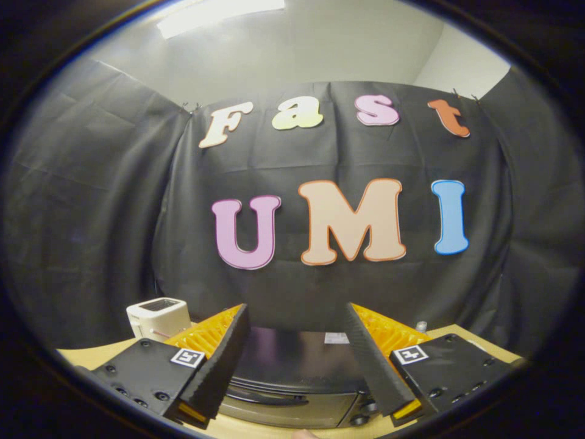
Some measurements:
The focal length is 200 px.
- So how far away from us is the surface at (299, 269) in this picture? No need to be exact. Reply in plain English.
- In this image, the depth of the surface at (299, 269) is roughly 63 cm.
- Looking at this photo, would you say the surface at (198, 299) is nearer to the camera than the surface at (212, 98)? Answer yes or no.
- yes
- how much deeper in the frame is the surface at (145, 194) than the surface at (357, 291)
No need to be exact. Reply in plain English.
- The front-to-back separation from the surface at (357, 291) back to the surface at (145, 194) is 20 cm.
- Identify the one closer to the camera: the surface at (375, 272) or the surface at (235, 189). Reply in plain English.
- Of the surface at (235, 189) and the surface at (375, 272), the one nearer the lens is the surface at (375, 272).
- Find the real distance, not the image one, between the surface at (375, 272) and the surface at (212, 98). No need to be exact. Reply in plain English.
- Going straight from the surface at (375, 272) to the surface at (212, 98) covers 150 cm.
